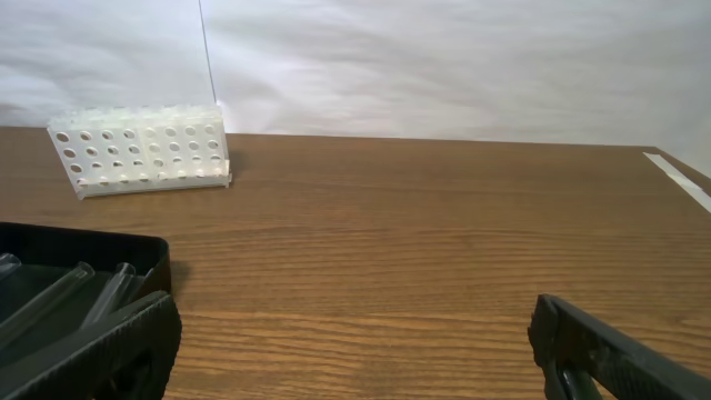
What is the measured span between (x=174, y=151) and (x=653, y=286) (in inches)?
21.33

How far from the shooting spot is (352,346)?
0.939 ft

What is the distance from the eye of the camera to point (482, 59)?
55.9 centimetres

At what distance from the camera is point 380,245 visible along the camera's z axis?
391 millimetres

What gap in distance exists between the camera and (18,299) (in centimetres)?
30.7

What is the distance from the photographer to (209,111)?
1.487 ft

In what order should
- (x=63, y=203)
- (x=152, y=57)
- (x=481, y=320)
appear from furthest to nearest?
(x=152, y=57) → (x=63, y=203) → (x=481, y=320)

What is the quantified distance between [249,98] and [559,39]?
491 mm

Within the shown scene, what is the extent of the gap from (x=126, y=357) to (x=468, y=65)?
0.592 metres

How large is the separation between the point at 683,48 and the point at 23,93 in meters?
1.047

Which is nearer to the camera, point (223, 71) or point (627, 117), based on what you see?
point (223, 71)

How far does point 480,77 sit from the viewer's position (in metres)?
0.574

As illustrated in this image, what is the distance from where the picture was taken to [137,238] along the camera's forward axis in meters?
0.320

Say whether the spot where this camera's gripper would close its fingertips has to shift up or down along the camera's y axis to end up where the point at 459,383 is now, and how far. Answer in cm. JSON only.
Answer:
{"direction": "down", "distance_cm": 10.1}

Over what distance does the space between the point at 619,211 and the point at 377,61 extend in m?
0.396

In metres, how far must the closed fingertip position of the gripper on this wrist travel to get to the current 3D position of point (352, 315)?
0.223

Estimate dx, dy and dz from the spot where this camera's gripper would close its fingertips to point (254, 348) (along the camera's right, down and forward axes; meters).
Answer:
(-0.077, 0.081, 0.181)

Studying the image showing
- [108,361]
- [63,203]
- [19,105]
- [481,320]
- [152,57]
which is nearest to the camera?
[108,361]

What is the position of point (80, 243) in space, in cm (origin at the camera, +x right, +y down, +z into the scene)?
(-25.1, 3.7, 33.1)

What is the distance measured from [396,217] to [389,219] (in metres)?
0.010

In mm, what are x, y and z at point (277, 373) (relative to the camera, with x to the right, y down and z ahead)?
(-56, 124, 264)

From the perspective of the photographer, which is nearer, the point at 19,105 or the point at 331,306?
the point at 331,306

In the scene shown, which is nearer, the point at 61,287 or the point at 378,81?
the point at 61,287

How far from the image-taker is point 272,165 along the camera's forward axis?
0.536 metres

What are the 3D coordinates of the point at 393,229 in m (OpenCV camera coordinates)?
(0.045, 0.029, 0.415)

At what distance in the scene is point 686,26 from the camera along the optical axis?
537mm

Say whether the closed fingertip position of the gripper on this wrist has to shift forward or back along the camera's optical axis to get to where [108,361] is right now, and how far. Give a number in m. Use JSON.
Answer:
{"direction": "back", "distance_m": 0.027}
